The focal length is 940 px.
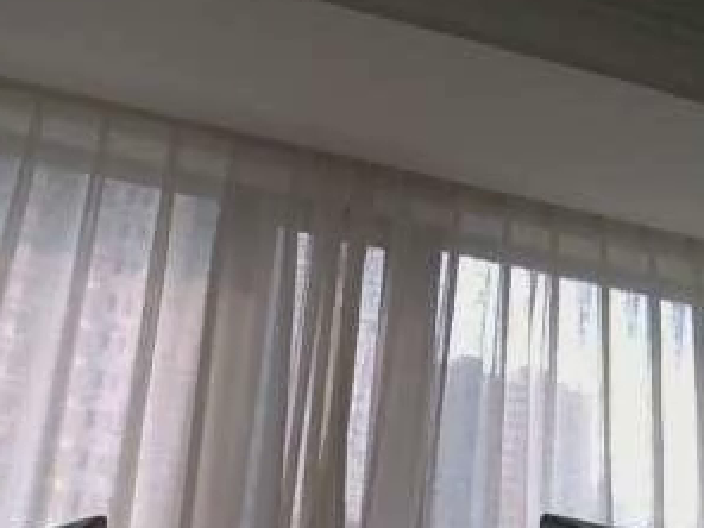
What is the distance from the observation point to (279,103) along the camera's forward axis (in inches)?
93.94

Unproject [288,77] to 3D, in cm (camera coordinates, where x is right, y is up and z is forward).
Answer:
(-15.2, 44.0, 224.3)

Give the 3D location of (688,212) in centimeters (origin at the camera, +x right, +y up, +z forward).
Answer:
(95.6, 14.2, 276.7)

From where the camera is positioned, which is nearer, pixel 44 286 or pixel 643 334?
pixel 44 286

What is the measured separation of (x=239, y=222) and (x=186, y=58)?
599 millimetres

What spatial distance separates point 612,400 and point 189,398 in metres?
1.309

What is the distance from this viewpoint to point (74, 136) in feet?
8.497

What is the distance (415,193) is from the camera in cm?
291.9

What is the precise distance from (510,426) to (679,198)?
797 mm

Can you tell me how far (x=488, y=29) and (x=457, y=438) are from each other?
3.975ft

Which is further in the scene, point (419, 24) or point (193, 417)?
point (193, 417)

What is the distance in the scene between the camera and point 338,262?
8.990ft

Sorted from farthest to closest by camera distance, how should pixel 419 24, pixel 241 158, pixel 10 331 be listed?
pixel 241 158 > pixel 10 331 > pixel 419 24

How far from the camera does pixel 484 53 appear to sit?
2.062 meters

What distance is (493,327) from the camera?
2.873 meters

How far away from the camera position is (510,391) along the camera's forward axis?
2.820 metres

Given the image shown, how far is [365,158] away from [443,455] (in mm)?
875

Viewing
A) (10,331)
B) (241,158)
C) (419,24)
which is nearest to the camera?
(419,24)

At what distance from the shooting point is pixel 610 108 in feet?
7.343

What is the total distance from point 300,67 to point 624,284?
1412 mm

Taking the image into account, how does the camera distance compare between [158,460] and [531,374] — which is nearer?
[158,460]

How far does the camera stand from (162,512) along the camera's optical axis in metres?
2.350

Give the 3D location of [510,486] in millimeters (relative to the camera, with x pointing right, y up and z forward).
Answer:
(455, -647, 2720)
